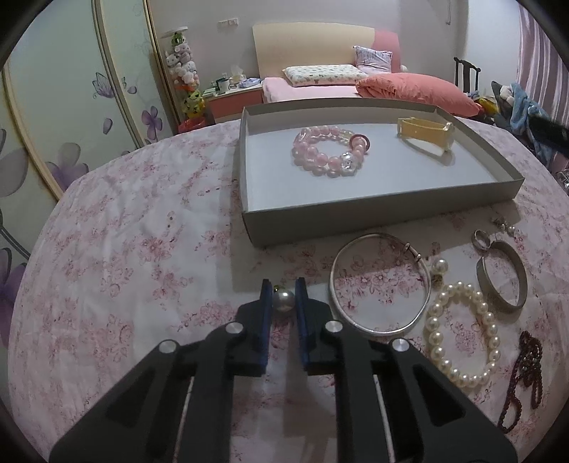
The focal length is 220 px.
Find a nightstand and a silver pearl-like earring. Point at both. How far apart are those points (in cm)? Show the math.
Nightstand: at (226, 107), depth ≈ 156.3 cm
Silver pearl-like earring: at (283, 298), depth ≈ 12.2 cm
Difference in the image plane ≈ 118.0 cm
Depth difference = 156.3 - 12.2 = 144.1 cm
Straight-line distance = √(difference in the image plane² + depth difference²) = √(118.0² + 144.1²) = 186.2 cm
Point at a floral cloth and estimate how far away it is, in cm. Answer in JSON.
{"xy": [145, 254], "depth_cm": 15.8}
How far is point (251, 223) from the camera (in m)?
0.131
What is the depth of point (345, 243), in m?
0.149
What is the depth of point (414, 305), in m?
0.114
